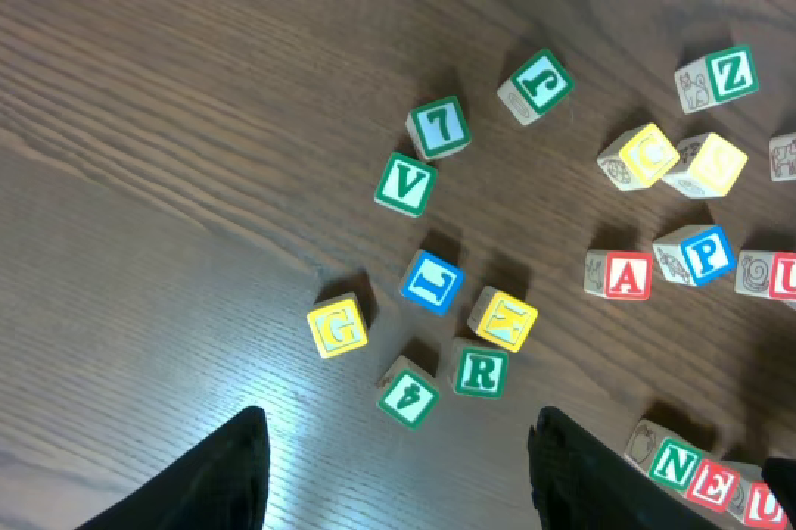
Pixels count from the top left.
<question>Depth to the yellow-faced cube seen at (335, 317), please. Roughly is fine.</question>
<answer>289mm.</answer>
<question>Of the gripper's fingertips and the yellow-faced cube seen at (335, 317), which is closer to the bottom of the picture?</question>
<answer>The gripper's fingertips.</answer>
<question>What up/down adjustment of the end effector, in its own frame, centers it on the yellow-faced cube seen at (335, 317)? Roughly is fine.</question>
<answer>Down by 83mm.</answer>
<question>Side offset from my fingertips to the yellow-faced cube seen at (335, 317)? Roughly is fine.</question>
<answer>Left by 36mm.</answer>
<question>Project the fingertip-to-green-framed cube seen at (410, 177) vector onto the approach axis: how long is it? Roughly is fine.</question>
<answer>209mm.</answer>
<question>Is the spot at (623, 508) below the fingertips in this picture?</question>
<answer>Yes.</answer>
